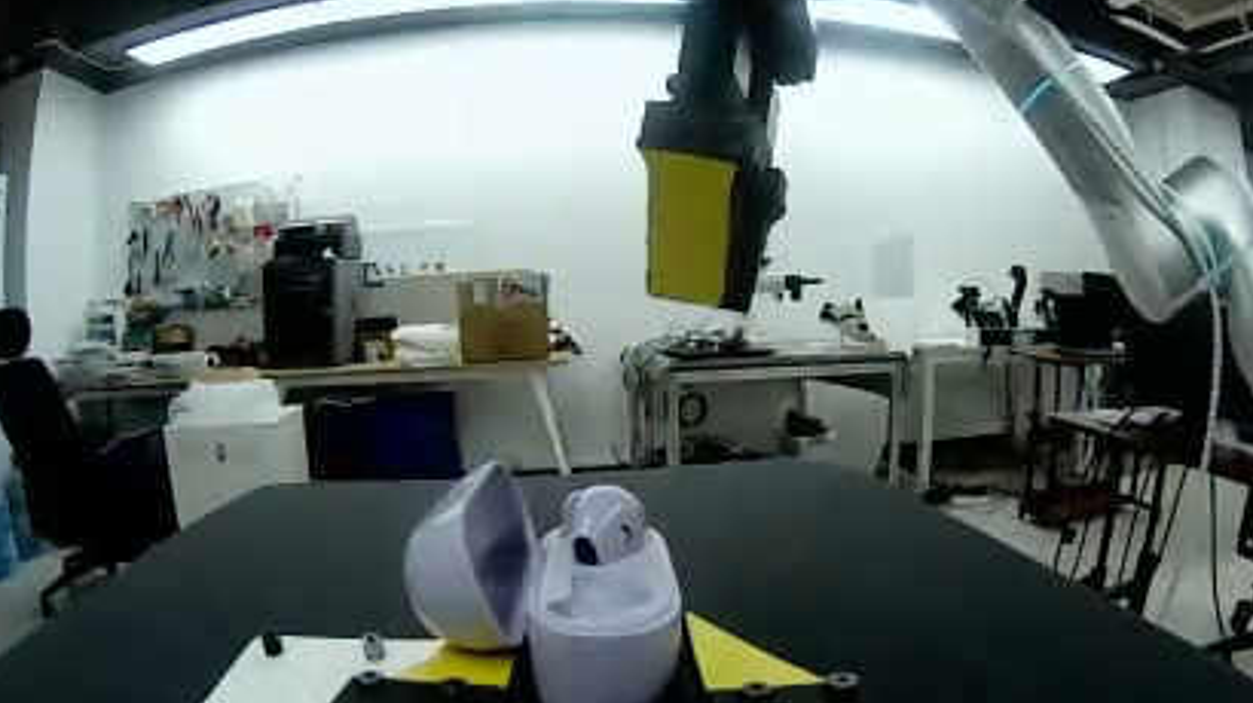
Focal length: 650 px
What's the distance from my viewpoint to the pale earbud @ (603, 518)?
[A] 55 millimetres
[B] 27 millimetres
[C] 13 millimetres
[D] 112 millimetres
[D]
